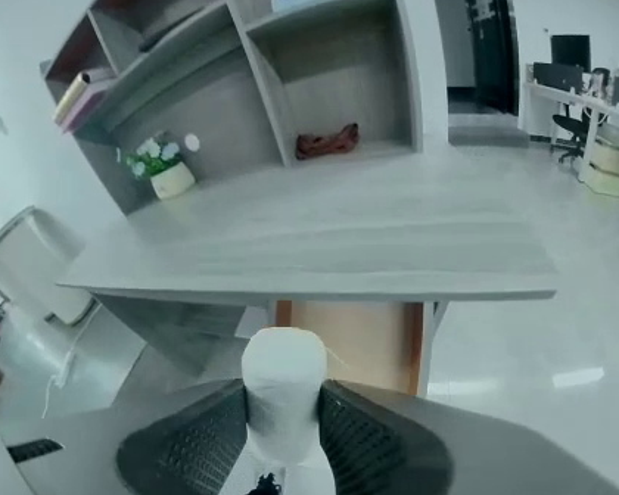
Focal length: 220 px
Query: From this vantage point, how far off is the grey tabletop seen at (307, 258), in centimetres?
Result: 20.9 cm
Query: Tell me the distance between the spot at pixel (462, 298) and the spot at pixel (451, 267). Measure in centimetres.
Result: 2.6 cm
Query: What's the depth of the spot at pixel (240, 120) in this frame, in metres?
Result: 0.485 m
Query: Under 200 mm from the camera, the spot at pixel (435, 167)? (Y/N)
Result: N
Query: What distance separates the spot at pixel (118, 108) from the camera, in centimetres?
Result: 46.6 cm
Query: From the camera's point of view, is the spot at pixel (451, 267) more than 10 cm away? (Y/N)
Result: Y
